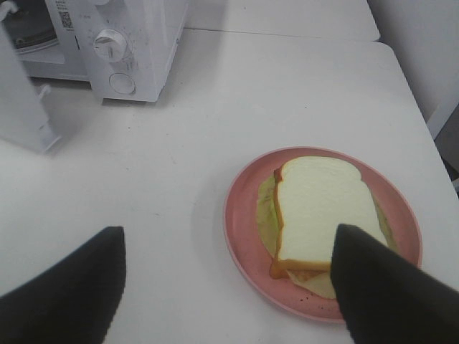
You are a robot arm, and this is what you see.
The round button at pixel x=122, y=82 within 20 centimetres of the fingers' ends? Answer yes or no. no
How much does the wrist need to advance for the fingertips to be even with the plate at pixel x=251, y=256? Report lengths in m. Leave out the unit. 0.210
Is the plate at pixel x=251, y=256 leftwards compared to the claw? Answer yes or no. no
